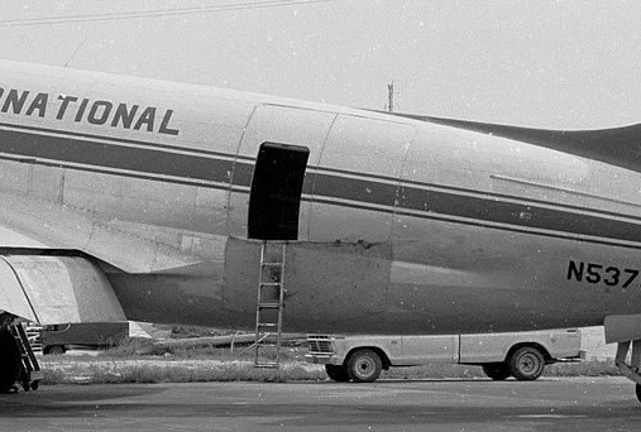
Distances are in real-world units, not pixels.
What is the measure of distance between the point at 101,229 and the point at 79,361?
2345cm

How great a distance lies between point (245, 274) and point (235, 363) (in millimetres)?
21724

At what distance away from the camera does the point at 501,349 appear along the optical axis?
36.4 meters

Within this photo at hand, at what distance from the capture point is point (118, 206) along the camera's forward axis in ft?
71.9

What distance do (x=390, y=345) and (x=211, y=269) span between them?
14.8 m

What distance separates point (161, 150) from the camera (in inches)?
862

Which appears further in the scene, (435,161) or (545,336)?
(545,336)

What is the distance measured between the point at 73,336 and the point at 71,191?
10.7 feet

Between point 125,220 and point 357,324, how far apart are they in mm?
3671

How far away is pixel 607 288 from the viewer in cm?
2074

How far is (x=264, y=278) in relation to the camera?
21406 millimetres

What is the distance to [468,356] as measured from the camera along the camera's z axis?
36.2m

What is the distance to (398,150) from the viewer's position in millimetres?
21399

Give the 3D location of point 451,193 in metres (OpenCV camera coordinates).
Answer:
(1.81, -0.30, 21.08)

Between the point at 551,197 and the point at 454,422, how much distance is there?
3.35 meters

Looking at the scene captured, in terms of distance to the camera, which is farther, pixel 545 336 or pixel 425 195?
pixel 545 336

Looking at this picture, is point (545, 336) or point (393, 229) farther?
point (545, 336)

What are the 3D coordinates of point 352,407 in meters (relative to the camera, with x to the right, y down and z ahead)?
(0.50, 3.01, 23.75)

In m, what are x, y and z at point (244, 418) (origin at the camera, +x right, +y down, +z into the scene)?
(-1.06, 2.85, 21.14)

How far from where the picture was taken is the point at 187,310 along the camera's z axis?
22112 mm

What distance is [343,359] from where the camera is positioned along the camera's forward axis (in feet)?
115
